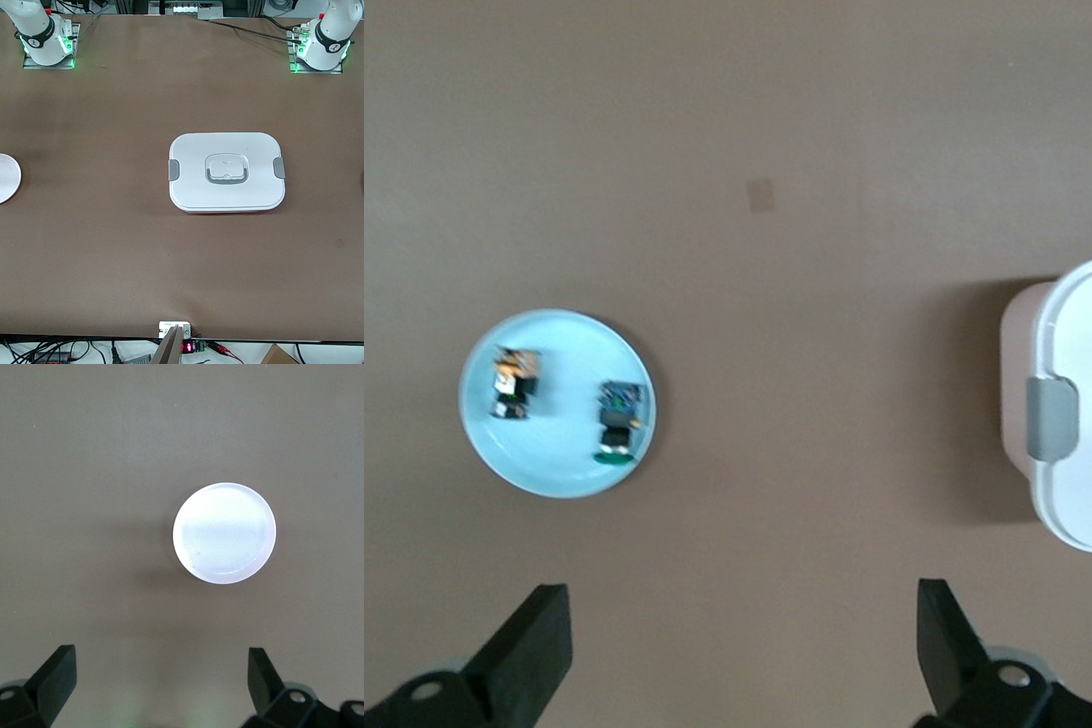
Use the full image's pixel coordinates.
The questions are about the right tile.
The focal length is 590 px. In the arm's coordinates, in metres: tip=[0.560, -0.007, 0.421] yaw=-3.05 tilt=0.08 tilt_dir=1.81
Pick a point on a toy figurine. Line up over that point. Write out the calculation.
Toy figurine: pixel (618, 422)
Going straight down, the gripper lands at: (768, 360)
Error right in the image: about -0.144 m
Error up in the image: about -0.051 m
Image right, in the arm's axes = (cos(yaw), sin(yaw)) = (cos(-3.05), sin(-3.05)) = (-0.996, -0.091)
Image up, in the arm's axes = (-sin(yaw), cos(yaw)) = (0.091, -0.996)
Move = error right * image right + error up * image up = -0.144 * (-0.996, -0.091) + (-0.051) * (0.091, -0.996) = (0.139, 0.064) m
Goal = tip + move = (0.560, -0.007) + (0.139, 0.064) = (0.699, 0.057) m
Length of the move = sqrt(0.139^2 + 0.064^2) = 0.153 m
Already lined up (within 0.02 m)? 0.153 >= 0.02, so no
